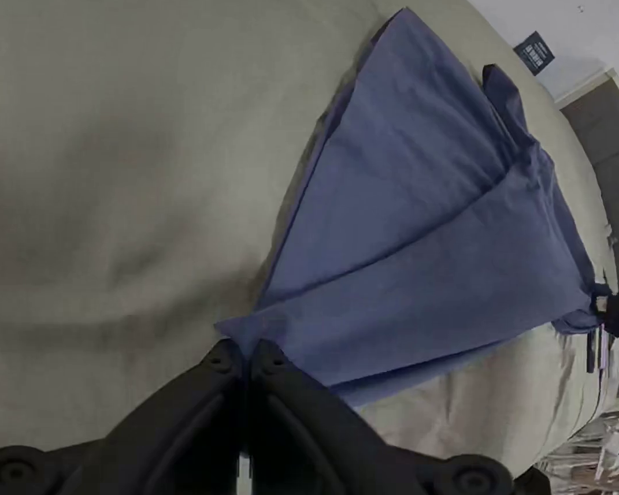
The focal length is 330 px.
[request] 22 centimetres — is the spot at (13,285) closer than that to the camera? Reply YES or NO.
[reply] YES
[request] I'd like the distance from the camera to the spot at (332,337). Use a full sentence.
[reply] From the viewpoint of this photo, the spot at (332,337) is 15.4 centimetres away.
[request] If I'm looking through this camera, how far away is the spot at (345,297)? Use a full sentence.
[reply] Looking through the camera, the spot at (345,297) is about 16.2 centimetres away.
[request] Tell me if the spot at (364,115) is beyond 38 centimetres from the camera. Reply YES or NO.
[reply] NO
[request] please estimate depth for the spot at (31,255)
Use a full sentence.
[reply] The distance from the camera to the spot at (31,255) is 9.5 centimetres.
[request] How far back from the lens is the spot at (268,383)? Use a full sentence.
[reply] Measured from the camera, the spot at (268,383) is 8.3 centimetres away.
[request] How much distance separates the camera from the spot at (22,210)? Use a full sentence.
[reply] The depth of the spot at (22,210) is 9.5 centimetres.
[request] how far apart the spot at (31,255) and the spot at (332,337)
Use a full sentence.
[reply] A string stretched from the spot at (31,255) to the spot at (332,337) would measure 13.6 centimetres.
